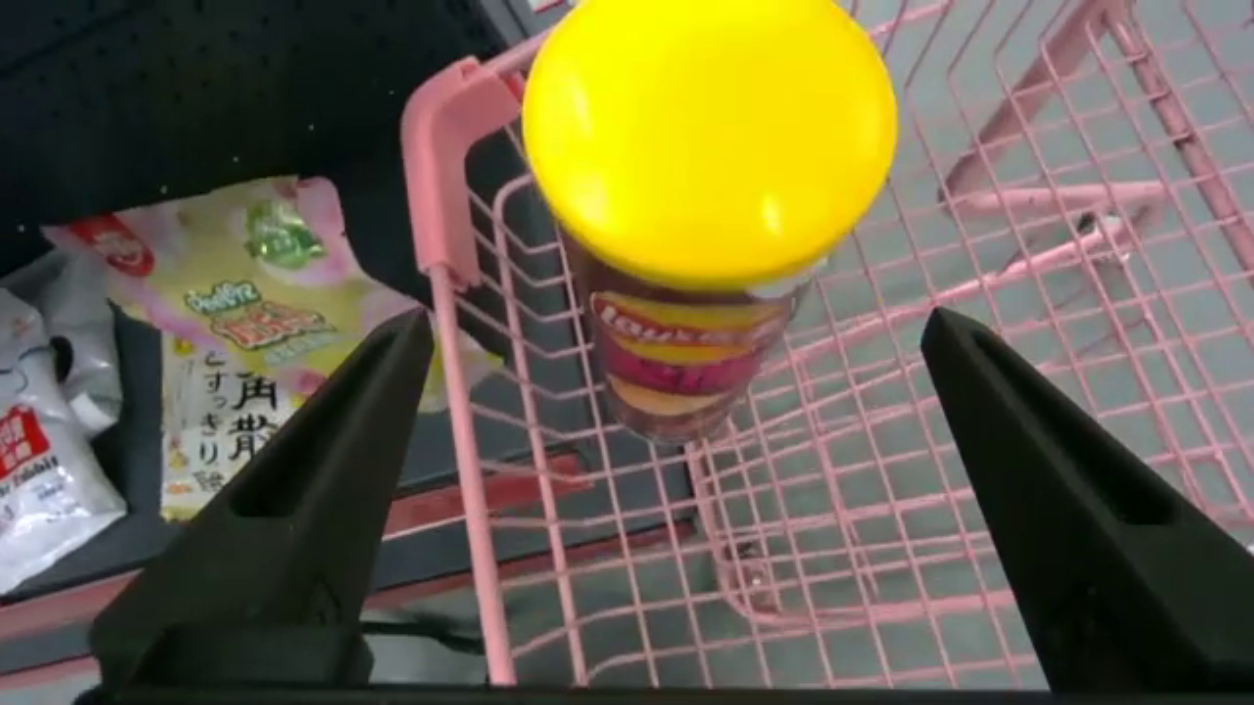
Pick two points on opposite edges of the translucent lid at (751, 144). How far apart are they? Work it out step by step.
Physical size: about 7.0 cm
Edges: (526, 144), (894, 144)
Apparent size = 894 - 526 = 368 px
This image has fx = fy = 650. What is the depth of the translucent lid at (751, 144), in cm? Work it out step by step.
Depth = focal length * physical size / apparent size = 650 * 7.0 / 368 = 12.4 cm
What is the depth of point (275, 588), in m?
0.069
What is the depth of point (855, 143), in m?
0.121
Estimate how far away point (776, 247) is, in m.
0.118
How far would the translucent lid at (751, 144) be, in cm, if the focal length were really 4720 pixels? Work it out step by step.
Depth = focal length * physical size / apparent size = 4720 * 7.0 / 368 = 89.8 cm
